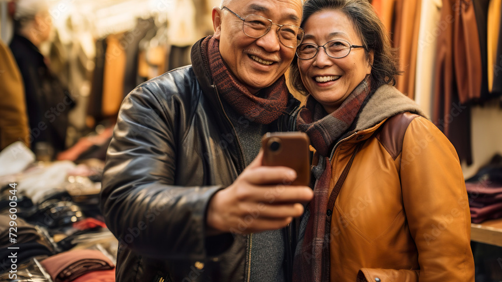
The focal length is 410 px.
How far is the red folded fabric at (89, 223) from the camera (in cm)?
257.8
